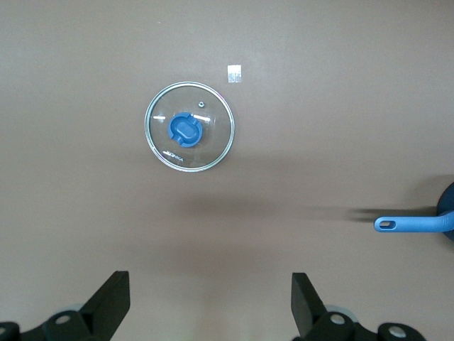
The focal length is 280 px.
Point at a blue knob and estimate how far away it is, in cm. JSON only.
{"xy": [185, 127], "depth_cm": 48.2}
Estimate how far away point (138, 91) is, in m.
0.520
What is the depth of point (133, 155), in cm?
55.0
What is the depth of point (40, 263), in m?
0.610
